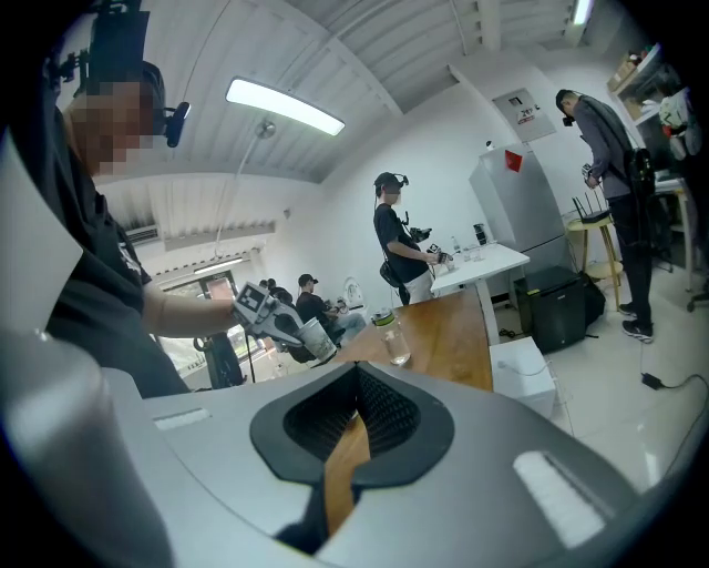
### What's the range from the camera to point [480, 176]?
1.12 m.

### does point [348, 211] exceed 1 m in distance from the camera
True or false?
True.

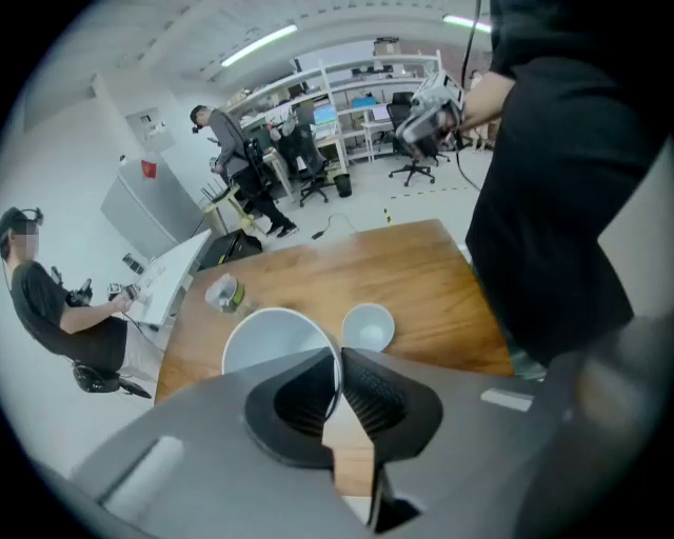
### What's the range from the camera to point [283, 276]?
0.44 m.

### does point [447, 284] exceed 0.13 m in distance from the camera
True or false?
True.

